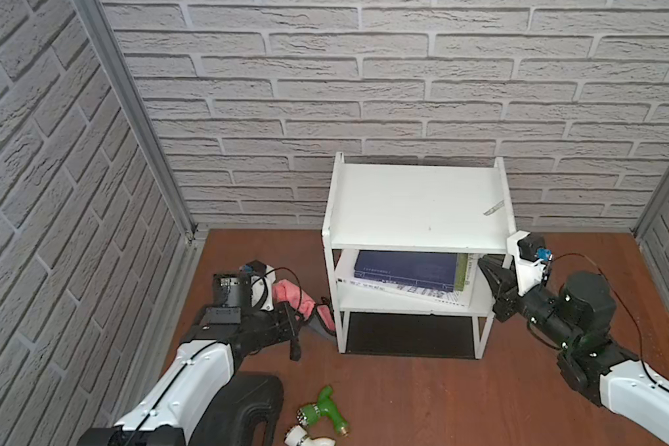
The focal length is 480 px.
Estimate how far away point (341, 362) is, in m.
0.983
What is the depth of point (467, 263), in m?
0.905
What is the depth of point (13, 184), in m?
0.679
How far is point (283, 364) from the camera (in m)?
0.981
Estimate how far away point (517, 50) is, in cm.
91.0
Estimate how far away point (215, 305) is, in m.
0.695
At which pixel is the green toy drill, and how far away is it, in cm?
(308, 414), 88.3 cm
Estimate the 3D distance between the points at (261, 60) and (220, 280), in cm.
48.8
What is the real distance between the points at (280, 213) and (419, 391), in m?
0.587
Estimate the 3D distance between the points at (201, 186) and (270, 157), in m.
0.206
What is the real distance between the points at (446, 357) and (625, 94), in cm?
65.8
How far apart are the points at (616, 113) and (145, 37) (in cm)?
95.5
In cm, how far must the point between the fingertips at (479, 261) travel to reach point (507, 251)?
10.4
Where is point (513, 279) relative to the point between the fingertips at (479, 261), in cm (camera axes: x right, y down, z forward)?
3.3, 3.0, -9.5
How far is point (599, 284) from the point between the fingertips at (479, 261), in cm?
21.3
